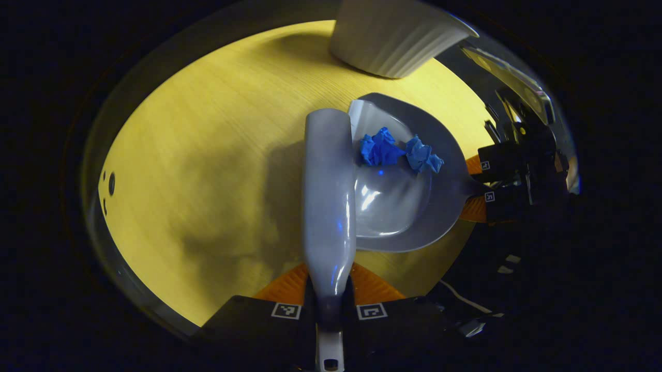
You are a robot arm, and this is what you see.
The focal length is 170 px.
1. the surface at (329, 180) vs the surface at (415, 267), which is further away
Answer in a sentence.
Comparing how far the surface at (329, 180) and the surface at (415, 267) are from the camera, the farther is the surface at (415, 267).
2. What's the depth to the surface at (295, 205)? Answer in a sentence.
The distance from the camera to the surface at (295, 205) is 18.2 centimetres.
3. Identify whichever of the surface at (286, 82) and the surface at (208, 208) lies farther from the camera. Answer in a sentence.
Ranking the surface at (286, 82) and the surface at (208, 208) by depth, the farther comes out as the surface at (286, 82).
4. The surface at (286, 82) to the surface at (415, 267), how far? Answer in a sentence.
The direct distance between the surface at (286, 82) and the surface at (415, 267) works out to 37.6 centimetres.
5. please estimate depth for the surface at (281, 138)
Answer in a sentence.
The surface at (281, 138) lies at roughly 18.5 centimetres from the camera.
